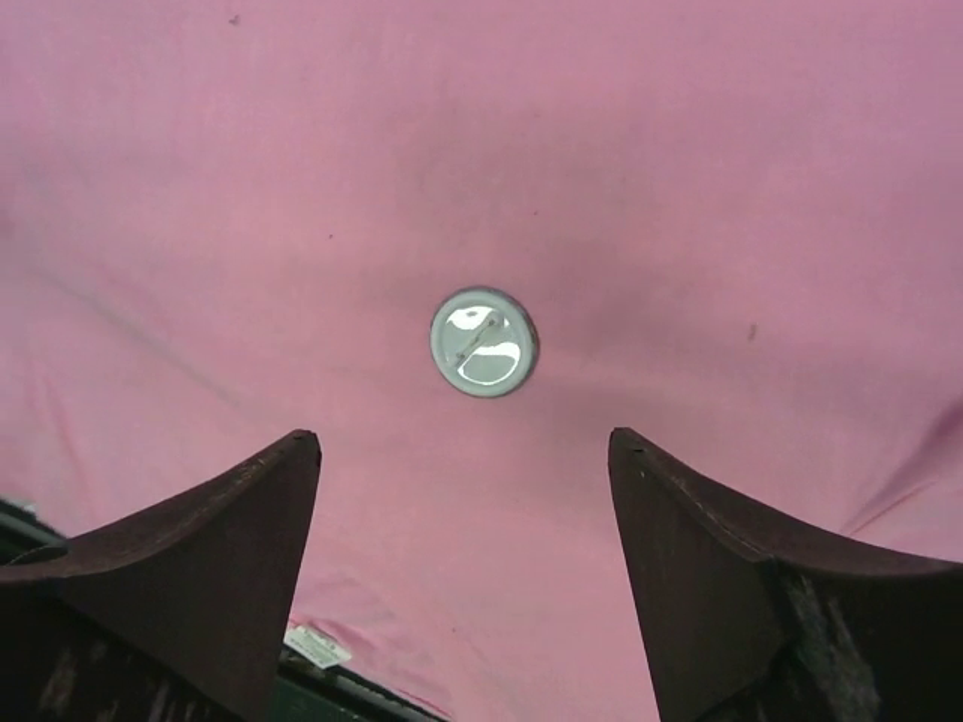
Relative to my fingers, the pink T-shirt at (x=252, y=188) is on my left.
Projected onto the approach axis, the distance from the fingertips to the pink T-shirt comes to 5.2 in.
